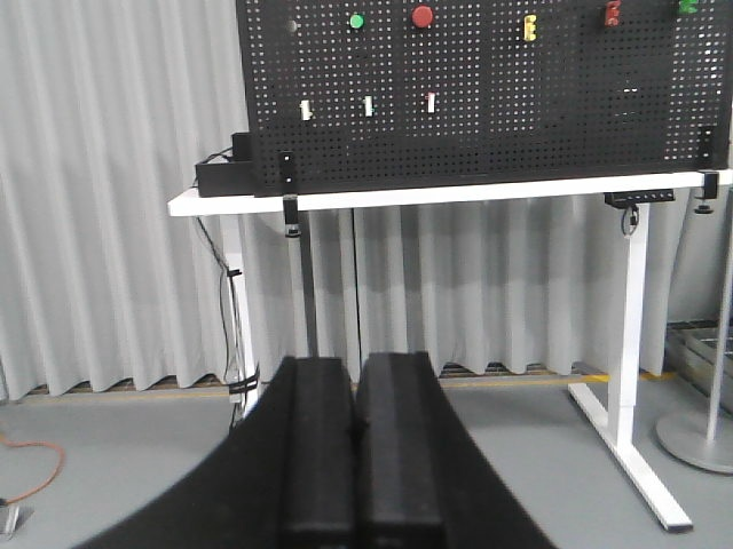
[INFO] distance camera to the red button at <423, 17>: 1.09 m
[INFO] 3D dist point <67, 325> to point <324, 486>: 2.26 m
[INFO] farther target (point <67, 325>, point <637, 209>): point <67, 325>
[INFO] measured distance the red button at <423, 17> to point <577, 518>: 1.21 m
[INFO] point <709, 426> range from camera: 1.61 m
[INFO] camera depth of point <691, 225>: 2.04 m
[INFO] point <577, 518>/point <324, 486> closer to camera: point <324, 486>
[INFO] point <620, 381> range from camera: 1.56 m
